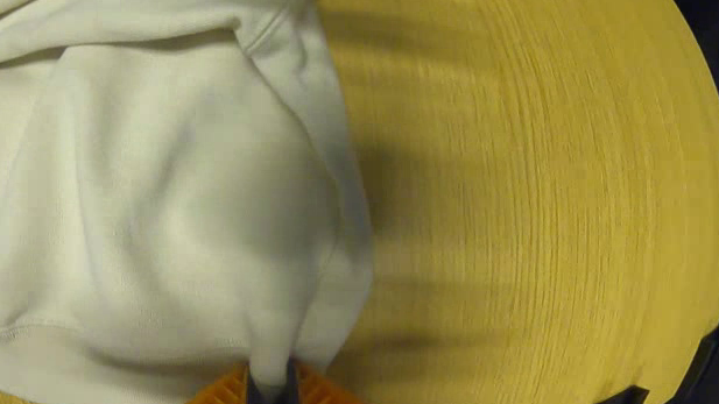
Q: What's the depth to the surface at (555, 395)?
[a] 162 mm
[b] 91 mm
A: a
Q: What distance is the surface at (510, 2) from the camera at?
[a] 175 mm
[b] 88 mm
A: a
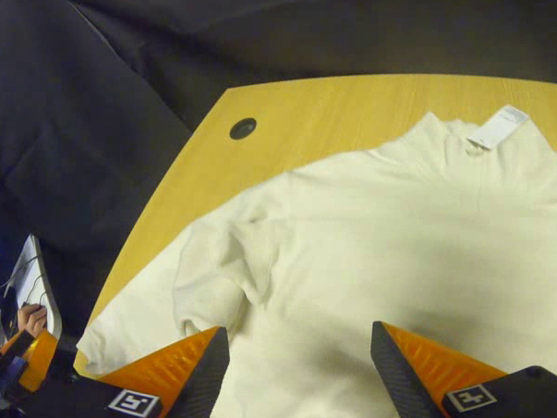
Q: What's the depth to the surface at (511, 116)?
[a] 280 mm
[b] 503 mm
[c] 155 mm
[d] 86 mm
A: a
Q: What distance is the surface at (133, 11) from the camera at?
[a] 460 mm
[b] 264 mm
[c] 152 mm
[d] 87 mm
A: a
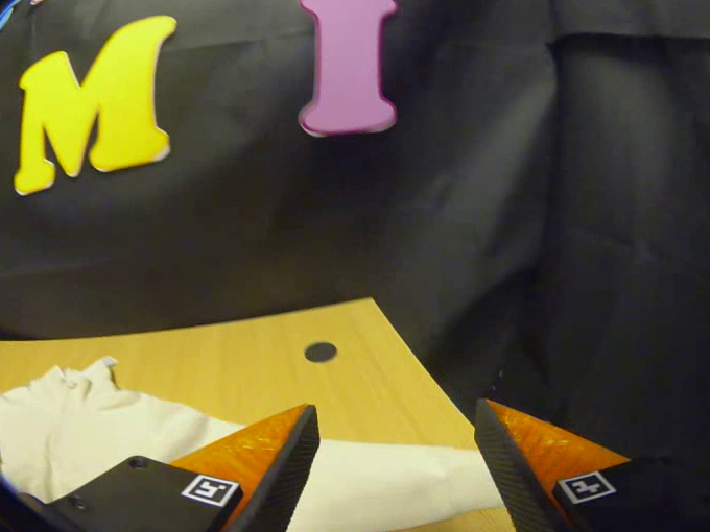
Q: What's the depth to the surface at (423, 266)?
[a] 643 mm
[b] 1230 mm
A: a
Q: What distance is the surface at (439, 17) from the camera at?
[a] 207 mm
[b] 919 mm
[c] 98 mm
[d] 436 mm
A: d
